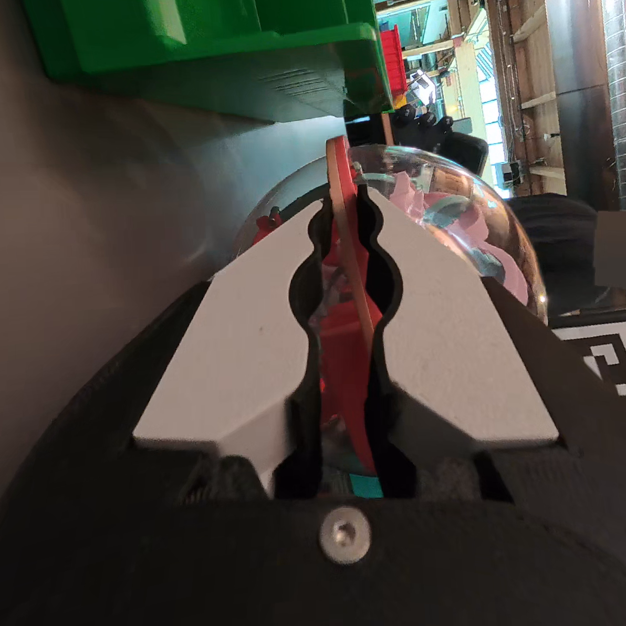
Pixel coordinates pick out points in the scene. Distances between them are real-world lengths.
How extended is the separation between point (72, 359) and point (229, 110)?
16.2 centimetres

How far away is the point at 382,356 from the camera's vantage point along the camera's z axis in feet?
0.255

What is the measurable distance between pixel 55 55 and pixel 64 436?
11.5cm

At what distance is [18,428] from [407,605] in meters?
0.108

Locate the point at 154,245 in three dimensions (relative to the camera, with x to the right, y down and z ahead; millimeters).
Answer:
(-64, -30, 176)

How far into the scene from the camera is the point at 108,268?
5.93 inches

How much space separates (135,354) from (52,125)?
3.77 inches

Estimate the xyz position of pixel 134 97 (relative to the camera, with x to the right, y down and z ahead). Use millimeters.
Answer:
(-74, -91, 170)

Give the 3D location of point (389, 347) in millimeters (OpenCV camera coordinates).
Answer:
(14, 5, 79)

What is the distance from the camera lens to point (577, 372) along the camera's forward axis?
0.073m

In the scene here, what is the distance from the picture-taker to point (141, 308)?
0.165 m

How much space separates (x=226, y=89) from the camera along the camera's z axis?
16.4 centimetres

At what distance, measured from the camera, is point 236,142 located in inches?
10.46

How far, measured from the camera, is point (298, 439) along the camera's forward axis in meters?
0.081

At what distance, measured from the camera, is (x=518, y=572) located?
0.164 feet

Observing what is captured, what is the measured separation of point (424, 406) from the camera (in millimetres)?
70
